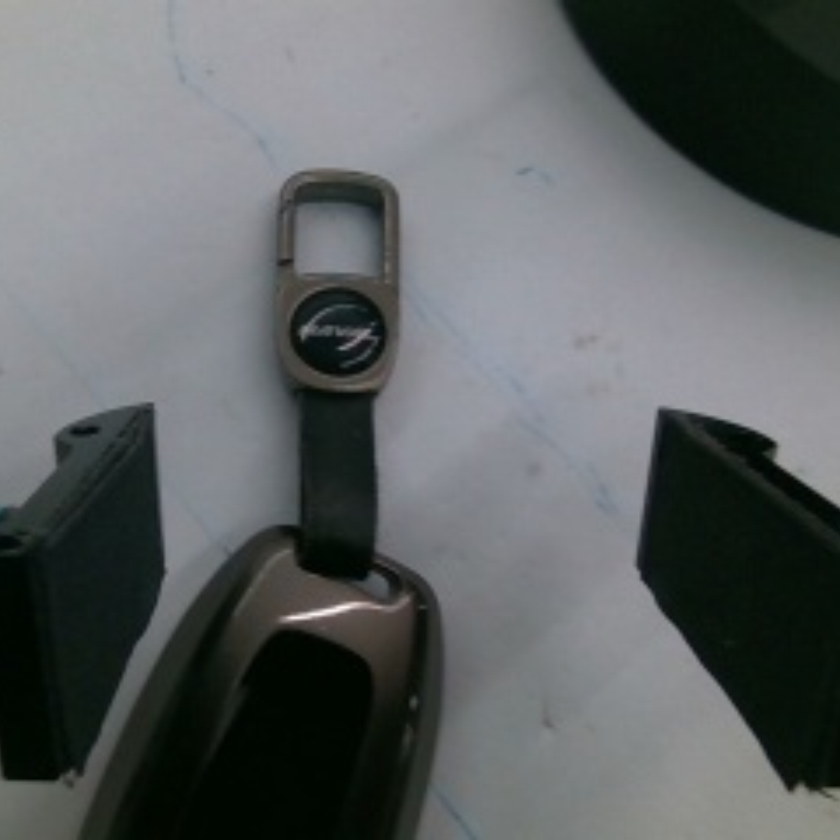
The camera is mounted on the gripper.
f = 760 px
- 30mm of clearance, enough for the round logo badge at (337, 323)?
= Yes.
